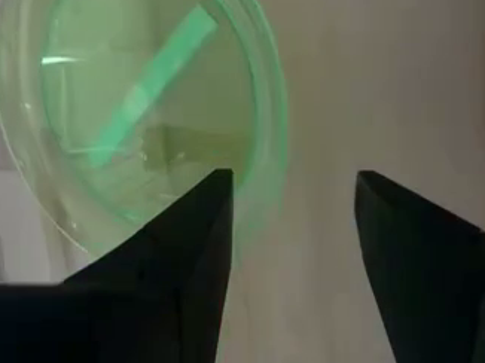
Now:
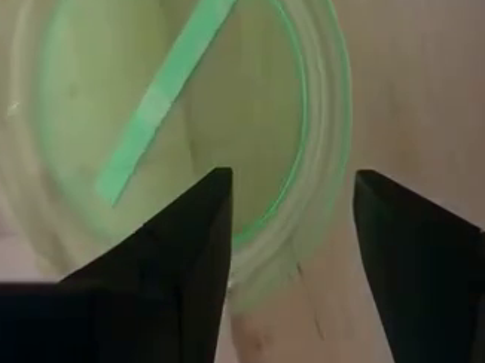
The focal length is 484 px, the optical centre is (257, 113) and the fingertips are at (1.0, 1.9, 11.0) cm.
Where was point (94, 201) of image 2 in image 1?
[86, 164]
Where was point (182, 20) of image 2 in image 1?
[164, 36]
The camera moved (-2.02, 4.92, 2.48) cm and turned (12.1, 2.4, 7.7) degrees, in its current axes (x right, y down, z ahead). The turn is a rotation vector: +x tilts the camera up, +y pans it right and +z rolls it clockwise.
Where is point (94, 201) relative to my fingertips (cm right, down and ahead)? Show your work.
In image 1: (86, 164)
Lens distortion: small
Without the rotation = (86, 164) rotated by (-12.1, -2.4, -7.7) degrees = (69, 299)
Parallax in y = 299 - 201 = 98 px
Pixels from centre = 299 - 113 = 186 px
Depth = (focal length · move down - pixels from centre · move ahead) / parallax = (484 · 4.92 - 186 · 2.48) / 98 = (2381.28 - 461.28) / 98 = 1920 / 98 = 19.6 cm
Right of the camera = (x - centre x) · depth / focal length = (94 - 257) · 19.6 / 484 = -6.6 cm
Down from the camera = (y - centre y) · depth / focal length = (201 - 113) · 19.6 / 484 = 3.6 cm
From the fingertips = (right, down, depth) - fingertips = (-6.6, 3.6, 19.6) - (1.0, 1.9, 11.0) = (-7.6, 1.7, 8.6) cm
If I closed now, would that point be between the fingertips? no
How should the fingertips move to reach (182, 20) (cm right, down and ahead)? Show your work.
In image 1: (164, 36)
Lens distortion: small
Without the rotation = (164, 36) rotated by (-12.1, -2.4, -7.7) degrees = (141, 153)
Parallax in y = 153 - 20 = 133 px
Pixels from centre = 153 - 113 = 40 px
Depth = (focal length · move down - pixels from centre · move ahead) / parallax = (484 · 4.92 - 40 · 2.48) / 133 = (2381.28 - 99.2) / 133 = 2282.08 / 133 = 17.2 cm
Right of the camera = (x - centre x) · depth / focal length = (182 - 257) · 17.2 / 484 = -2.7 cm
Down from the camera = (y - centre y) · depth / focal length = (20 - 113) · 17.2 / 484 = -3.3 cm
From the fingertips = (right, down, depth) - fingertips = (-2.7, -3.3, 17.2) - (1.0, 1.9, 11.0) = (-3.7, -5.2, 6.2) cm
If I closed now, would that point be between the fingertips? no
